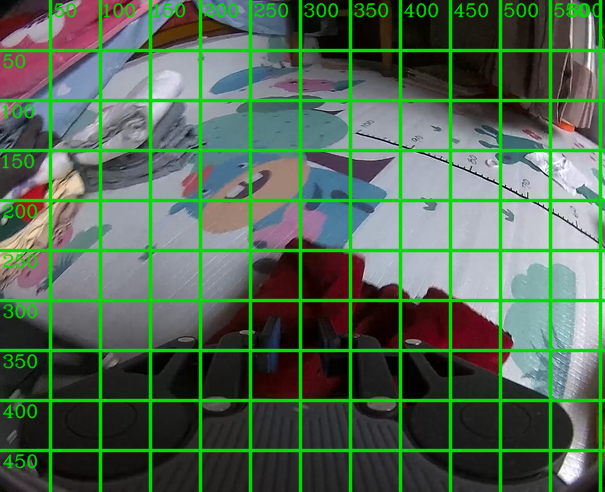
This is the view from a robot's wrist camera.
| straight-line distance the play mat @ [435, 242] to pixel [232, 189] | 25.3 centimeters |
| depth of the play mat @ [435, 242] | 26.3 centimeters |
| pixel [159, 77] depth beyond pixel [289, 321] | 18.9 centimeters |
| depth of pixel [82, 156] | 34.1 centimeters |
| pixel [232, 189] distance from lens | 35.5 centimeters |
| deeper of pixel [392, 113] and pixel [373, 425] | pixel [392, 113] |
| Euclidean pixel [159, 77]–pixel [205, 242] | 28.7 centimeters |
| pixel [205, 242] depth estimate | 29.3 centimeters |
